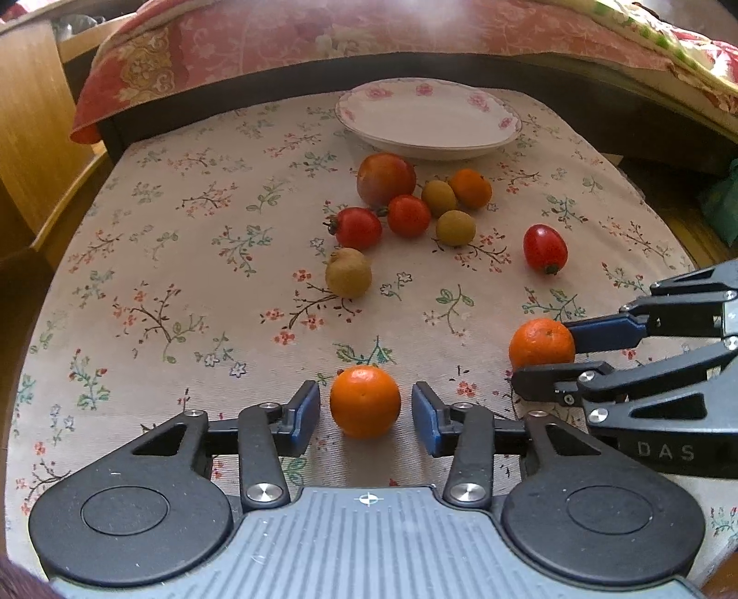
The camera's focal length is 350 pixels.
Relative to the camera, is the large red tomato at pixel 544,248 closer or farther than the orange at pixel 365,396?
Options: farther | closer
farther
If the gripper fingers can only open to 6 centimetres, is the orange at pixel 365,396 too wide to fit between them?
Options: No | Yes
No
Using the large red tomato at pixel 544,248 as the anchor, say whether the orange at pixel 365,396 is right or left of it in the image.
Options: left | right
left
In the image, is the orange at pixel 365,396 down or up with respect to the large red tomato at pixel 544,248?
Options: up | down
down
